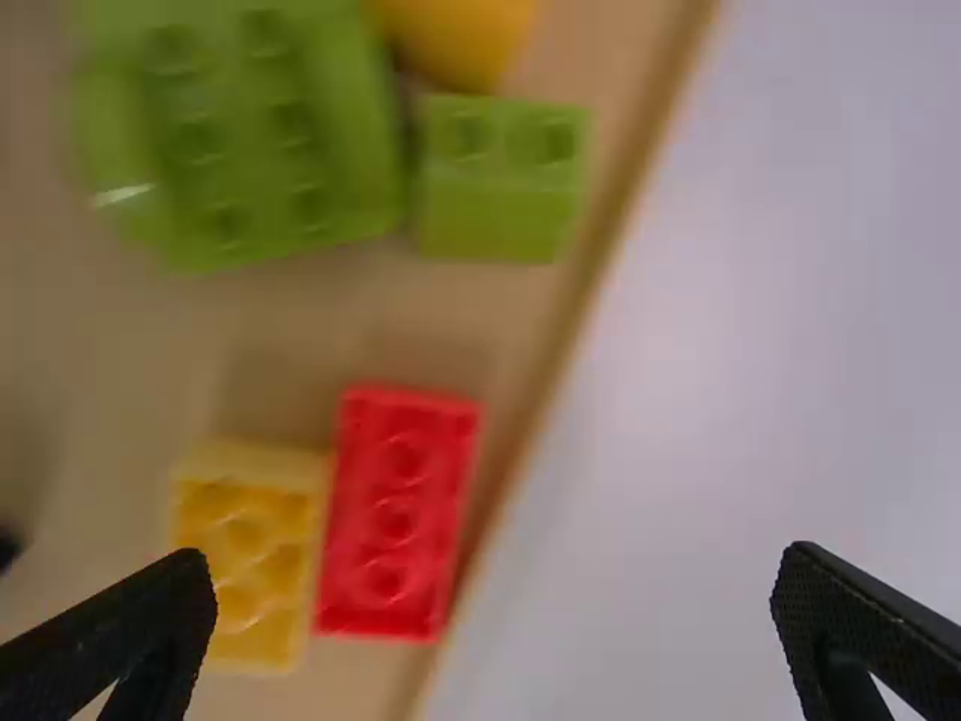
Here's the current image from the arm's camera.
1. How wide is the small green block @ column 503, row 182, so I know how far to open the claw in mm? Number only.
34
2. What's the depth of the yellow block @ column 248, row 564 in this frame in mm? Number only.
134
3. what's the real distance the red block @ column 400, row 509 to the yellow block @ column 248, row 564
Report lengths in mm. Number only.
37
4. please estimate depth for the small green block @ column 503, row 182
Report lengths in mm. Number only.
120
